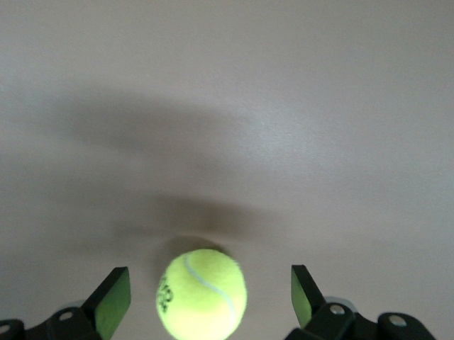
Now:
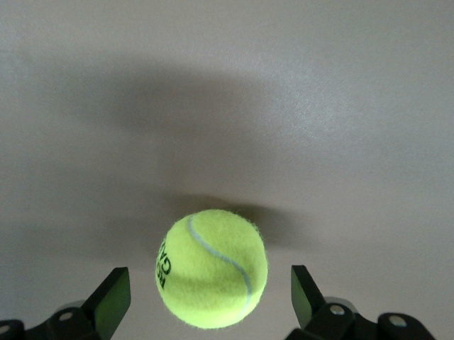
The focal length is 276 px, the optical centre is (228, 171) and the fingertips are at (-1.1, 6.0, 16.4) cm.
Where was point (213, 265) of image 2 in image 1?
[205, 294]
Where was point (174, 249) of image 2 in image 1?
[174, 282]
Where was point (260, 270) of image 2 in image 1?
[241, 296]
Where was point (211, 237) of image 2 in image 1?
[203, 272]
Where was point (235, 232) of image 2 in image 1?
[221, 268]
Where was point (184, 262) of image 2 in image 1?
[182, 292]
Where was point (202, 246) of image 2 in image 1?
[196, 279]
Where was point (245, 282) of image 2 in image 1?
[231, 306]
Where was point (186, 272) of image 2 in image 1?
[184, 300]
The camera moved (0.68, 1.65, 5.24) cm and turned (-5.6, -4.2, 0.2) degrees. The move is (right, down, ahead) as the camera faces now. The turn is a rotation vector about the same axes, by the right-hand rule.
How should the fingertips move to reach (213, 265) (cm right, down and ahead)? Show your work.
Same point in image 1: (205, 294)
Lens distortion: small
Without the rotation = (205, 294) rotated by (5.6, 4.2, -0.2) degrees = (226, 263)
Disparity in x = 226 - 213 = 13 px
Pixels from centre = 226 - 228 = -2 px
Depth = (focal length · move right - pixels from centre · move ahead) / disparity = (276 · 0.68 - (-2) · 5.24) / 13 = (187.68 - (-10.48)) / 13 = 198.16 / 13 = 15.2 cm
Right of the camera = (x - centre x) · depth / focal length = (213 - 228) · 15.2 / 276 = -0.8 cm
Down from the camera = (y - centre y) · depth / focal length = (265 - 171) · 15.2 / 276 = 5.2 cm
From the fingertips = (right, down, depth) - fingertips = (-0.8, 5.2, 15.2) - (-1.1, 6.0, 16.4) = (0.3, -0.8, -1.2) cm
Between the fingers? yes
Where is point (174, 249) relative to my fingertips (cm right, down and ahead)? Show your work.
Same point in image 1: (174, 282)
Lens distortion: small
Without the rotation = (174, 282) rotated by (5.6, 4.2, -0.2) degrees = (197, 251)
Disparity in x = 197 - 174 = 23 px
Pixels from centre = 197 - 228 = -31 px
Depth = (focal length · move right - pixels from centre · move ahead) / disparity = (276 · 0.68 - (-31) · 5.24) / 23 = (187.68 - (-162.44)) / 23 = 350.12 / 23 = 15.2 cm
Right of the camera = (x - centre x) · depth / focal length = (174 - 228) · 15.2 / 276 = -3.0 cm
Down from the camera = (y - centre y) · depth / focal length = (249 - 171) · 15.2 / 276 = 4.3 cm
From the fingertips = (right, down, depth) - fingertips = (-3.0, 4.3, 15.2) - (-1.1, 6.0, 16.4) = (-1.9, -1.7, -1.2) cm
Between the fingers? maybe
